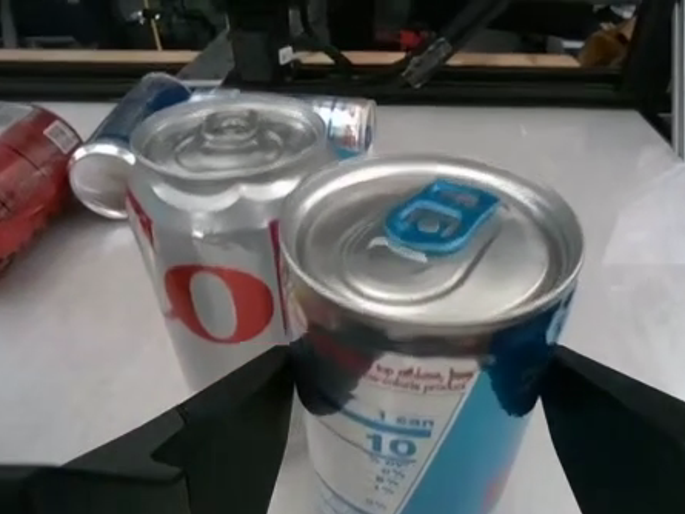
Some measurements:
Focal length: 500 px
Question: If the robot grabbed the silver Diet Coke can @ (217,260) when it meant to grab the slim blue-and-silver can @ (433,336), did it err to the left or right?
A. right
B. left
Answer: B

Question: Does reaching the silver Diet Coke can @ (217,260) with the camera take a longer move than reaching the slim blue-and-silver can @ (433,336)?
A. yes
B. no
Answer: A

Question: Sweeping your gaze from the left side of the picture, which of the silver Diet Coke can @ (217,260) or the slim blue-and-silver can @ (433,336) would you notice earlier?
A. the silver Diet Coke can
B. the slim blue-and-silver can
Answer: A

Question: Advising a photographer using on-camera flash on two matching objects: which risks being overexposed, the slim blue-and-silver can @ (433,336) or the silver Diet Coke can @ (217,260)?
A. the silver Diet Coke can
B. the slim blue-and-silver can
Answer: B

